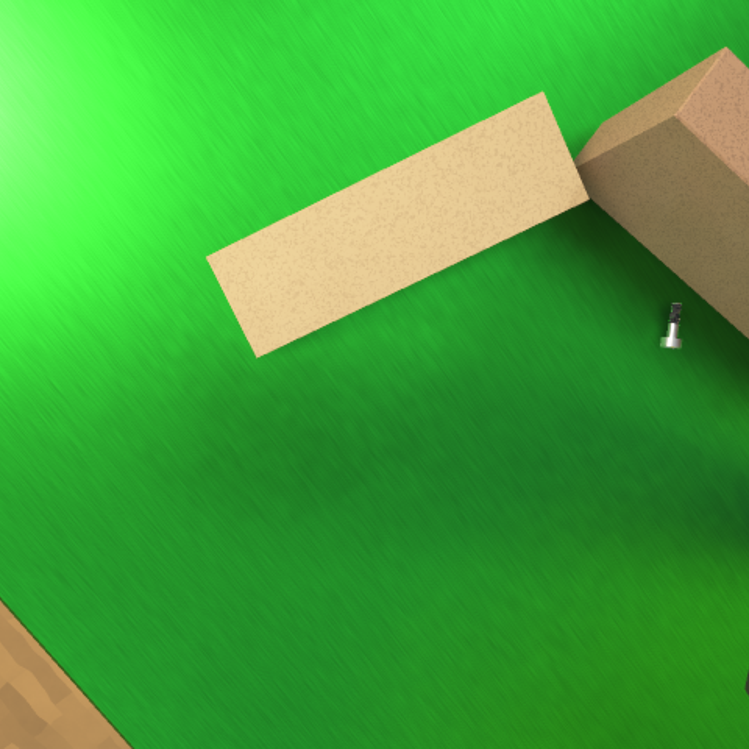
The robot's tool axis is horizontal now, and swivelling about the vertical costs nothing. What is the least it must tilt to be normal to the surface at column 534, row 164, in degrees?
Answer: 78
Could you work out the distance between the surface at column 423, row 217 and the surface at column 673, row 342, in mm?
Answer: 134
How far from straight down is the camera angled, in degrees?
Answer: 9
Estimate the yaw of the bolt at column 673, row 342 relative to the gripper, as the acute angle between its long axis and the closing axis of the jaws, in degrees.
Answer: 83
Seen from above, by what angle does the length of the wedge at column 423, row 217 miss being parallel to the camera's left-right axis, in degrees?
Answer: 26
